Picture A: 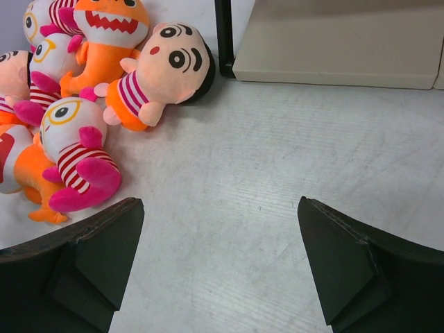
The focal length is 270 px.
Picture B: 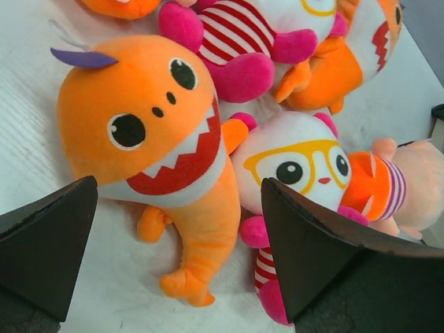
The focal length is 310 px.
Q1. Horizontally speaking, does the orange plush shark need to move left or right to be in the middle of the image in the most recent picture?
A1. Left

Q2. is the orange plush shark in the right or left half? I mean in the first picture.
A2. Left

